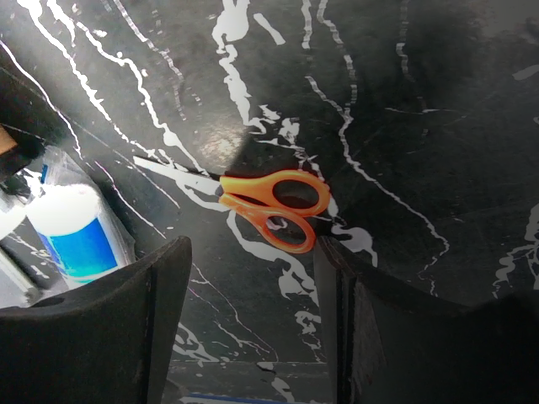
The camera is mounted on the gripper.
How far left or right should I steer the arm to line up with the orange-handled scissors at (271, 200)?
Right by 9 millimeters
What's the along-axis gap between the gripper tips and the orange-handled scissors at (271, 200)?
9 millimeters
